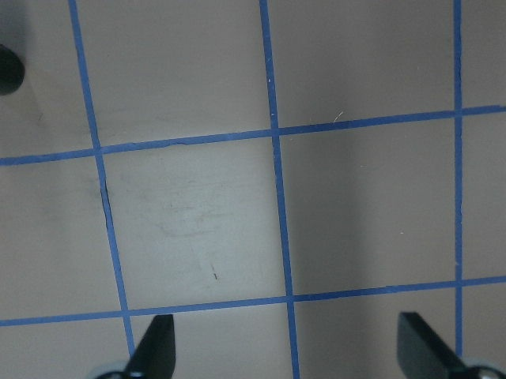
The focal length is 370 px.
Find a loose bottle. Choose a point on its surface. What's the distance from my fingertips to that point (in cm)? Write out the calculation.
Where the fingertips would meet: at (283, 322), depth ≈ 16.0 cm
Loose bottle: at (9, 66), depth ≈ 45.2 cm
Ahead = object depth − fingertip depth = 45.2 − 16.0 = 29.2 cm
Right of the fingertips ≈ -32.0 cm
Down from the fingertips ≈ -21.1 cm
Straight-line distance = √(ahead² + right² + down²) = √(29.2² + (-32.0)² + (-21.1)²) = 48.2 cm
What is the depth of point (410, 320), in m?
0.135
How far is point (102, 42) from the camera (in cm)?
47.1
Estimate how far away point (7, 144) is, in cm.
49.6
